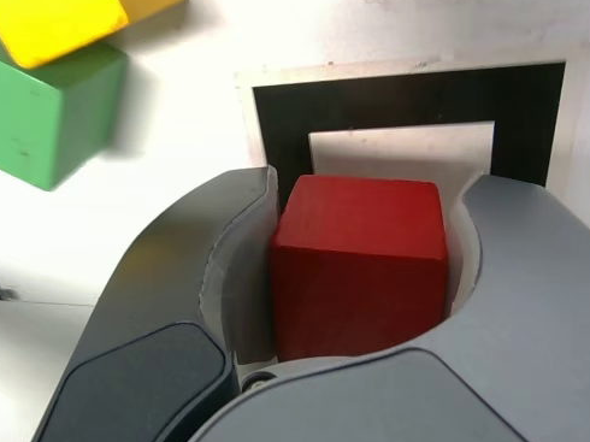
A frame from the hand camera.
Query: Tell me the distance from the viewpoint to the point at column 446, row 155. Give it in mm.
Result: 164 mm
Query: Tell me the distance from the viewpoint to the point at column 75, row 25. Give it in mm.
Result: 122 mm
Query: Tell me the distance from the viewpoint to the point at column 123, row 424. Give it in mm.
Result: 61 mm
